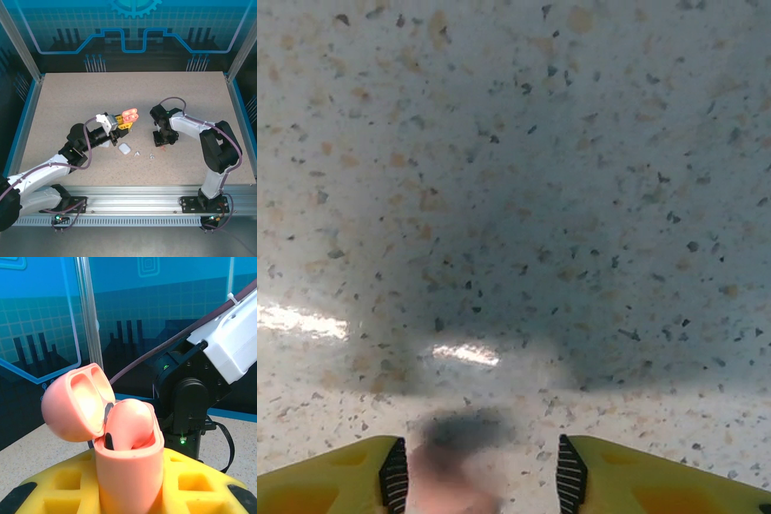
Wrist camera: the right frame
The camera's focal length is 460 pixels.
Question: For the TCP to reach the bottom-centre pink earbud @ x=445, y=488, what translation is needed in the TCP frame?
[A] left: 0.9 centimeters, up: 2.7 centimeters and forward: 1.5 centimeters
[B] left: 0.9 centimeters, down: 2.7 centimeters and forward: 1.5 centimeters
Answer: B

